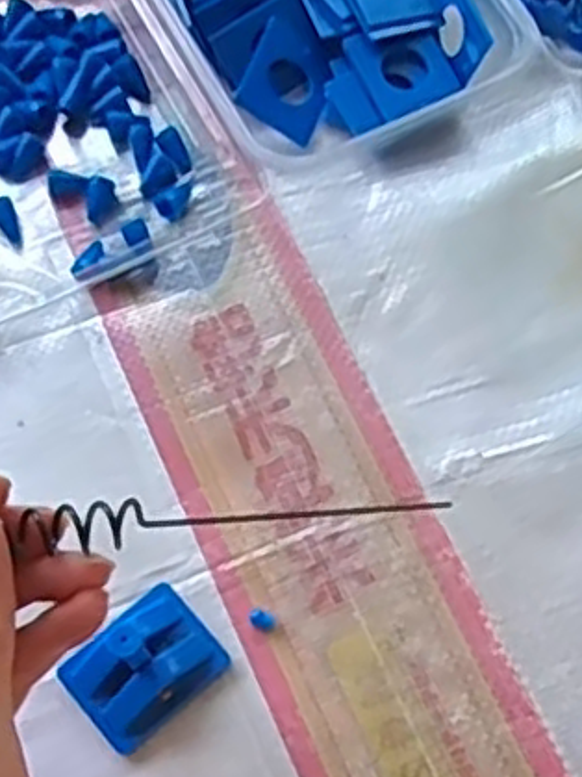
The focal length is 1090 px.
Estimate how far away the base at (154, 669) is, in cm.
33.4
